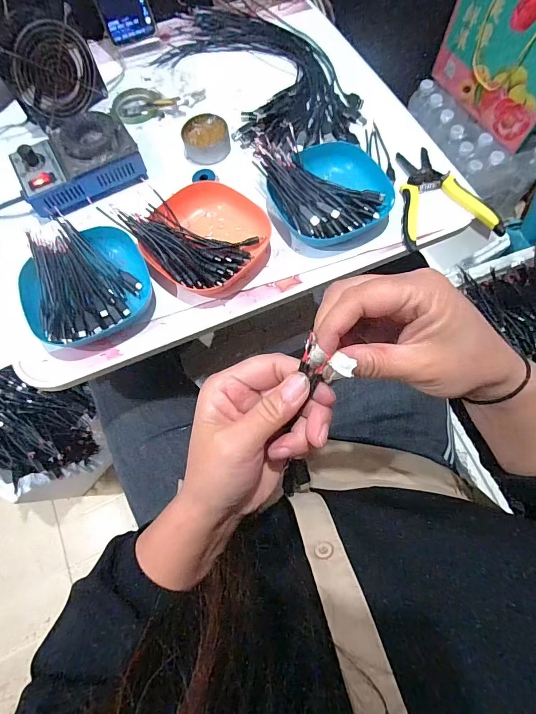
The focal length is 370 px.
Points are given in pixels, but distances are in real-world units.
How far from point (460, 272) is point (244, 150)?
1.465ft

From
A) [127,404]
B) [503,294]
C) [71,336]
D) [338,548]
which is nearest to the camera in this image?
[338,548]

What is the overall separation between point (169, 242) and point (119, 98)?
1.001ft

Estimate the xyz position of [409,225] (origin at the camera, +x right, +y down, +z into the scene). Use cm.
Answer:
(17.1, -15.9, 44.5)

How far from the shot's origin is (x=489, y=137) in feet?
2.830

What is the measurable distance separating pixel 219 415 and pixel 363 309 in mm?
106

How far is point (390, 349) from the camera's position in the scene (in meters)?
0.214

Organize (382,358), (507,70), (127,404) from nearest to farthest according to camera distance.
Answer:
(382,358), (127,404), (507,70)

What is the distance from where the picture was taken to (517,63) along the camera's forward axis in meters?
0.752

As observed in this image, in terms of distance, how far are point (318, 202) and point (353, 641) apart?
419mm

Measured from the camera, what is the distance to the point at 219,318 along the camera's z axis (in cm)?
42.1

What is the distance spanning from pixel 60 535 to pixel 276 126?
91.9 centimetres

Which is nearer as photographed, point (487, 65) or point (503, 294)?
point (503, 294)

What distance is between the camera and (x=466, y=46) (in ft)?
2.712

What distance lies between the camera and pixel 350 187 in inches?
18.23

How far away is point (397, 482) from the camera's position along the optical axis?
341 mm

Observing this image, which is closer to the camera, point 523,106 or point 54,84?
point 54,84

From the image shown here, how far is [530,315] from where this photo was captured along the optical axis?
62.1 centimetres

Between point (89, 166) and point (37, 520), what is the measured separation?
2.583ft

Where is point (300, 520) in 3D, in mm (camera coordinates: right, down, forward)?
(23, 114, 257)

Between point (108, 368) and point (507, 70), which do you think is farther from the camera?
point (507, 70)

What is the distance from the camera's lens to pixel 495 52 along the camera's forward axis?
781 millimetres

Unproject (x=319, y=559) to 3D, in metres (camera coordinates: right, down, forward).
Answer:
(0.032, 0.127, 0.231)
